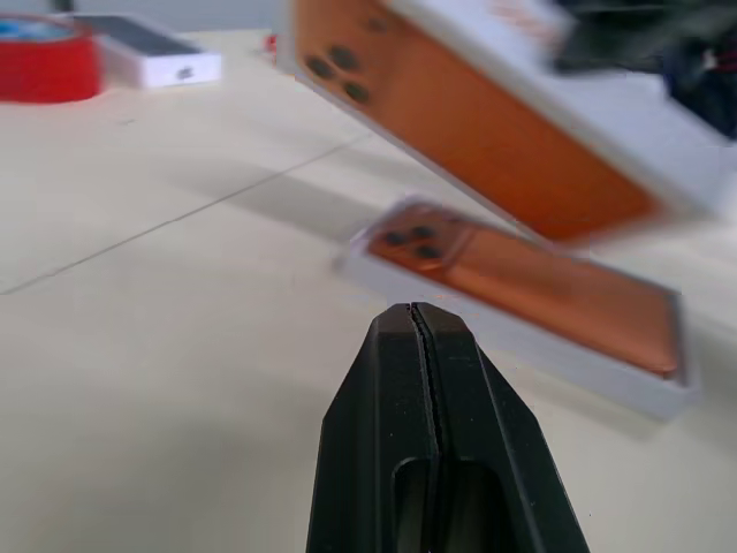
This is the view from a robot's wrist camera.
* **the phone @ (x=541, y=282) range from camera (mm):** 240
* **distant one of the spot at (x=422, y=381), the spot at (x=608, y=275):** spot at (x=608, y=275)
* **lens-to-spot at (x=308, y=289) distance (mm):** 240
* **sensor-to-spot at (x=595, y=290) distance (mm):** 243
* **depth reading for the spot at (x=533, y=295) (mm):** 229
* **Distance (the spot at (x=533, y=295), the phone @ (x=541, y=282)) (mm):** 15
* **the spot at (x=283, y=286) depth (from camera) (mm):** 237
